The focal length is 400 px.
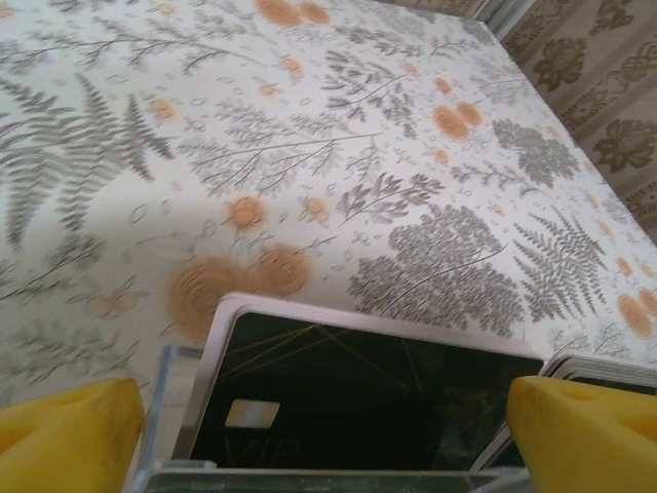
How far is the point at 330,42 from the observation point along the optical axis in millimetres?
348

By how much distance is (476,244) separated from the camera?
30.2 centimetres

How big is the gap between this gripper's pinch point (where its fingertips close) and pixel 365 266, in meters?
0.154

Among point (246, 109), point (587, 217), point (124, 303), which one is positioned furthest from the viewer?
point (587, 217)

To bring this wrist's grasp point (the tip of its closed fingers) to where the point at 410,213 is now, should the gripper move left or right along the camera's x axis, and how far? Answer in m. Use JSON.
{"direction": "right", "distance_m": 0.054}

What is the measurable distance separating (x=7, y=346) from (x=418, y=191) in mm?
255

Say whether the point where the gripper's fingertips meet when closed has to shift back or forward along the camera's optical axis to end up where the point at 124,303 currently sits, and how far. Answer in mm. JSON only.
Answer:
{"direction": "forward", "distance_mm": 81}

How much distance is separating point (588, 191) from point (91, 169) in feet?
1.515

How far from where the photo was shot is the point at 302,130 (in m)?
0.278

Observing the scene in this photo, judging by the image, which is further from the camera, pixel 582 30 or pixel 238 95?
pixel 582 30

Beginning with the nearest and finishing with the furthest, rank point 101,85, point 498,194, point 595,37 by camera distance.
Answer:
1. point 101,85
2. point 498,194
3. point 595,37

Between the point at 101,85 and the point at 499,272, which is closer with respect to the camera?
the point at 101,85

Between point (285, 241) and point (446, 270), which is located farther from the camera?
point (446, 270)

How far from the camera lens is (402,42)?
407mm

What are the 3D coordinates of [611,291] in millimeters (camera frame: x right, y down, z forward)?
(250, 39, 354)

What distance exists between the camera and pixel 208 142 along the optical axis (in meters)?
0.238

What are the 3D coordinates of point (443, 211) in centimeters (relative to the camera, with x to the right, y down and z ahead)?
(8.5, -2.7, 30.4)

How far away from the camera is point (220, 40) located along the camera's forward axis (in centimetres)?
28.6

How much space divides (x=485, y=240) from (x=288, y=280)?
0.171 meters

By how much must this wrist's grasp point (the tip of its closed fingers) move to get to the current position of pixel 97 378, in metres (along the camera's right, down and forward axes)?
(-0.095, 0.018, 0.064)

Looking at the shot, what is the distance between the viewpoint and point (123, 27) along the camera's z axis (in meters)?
0.252

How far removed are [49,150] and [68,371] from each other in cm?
10.9

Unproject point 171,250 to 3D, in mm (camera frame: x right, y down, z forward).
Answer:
(-79, 1, 196)

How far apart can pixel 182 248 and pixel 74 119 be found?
9.0 centimetres

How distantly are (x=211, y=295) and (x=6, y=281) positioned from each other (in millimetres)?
81

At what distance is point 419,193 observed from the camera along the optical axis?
0.301m

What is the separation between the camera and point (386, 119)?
1.078 ft
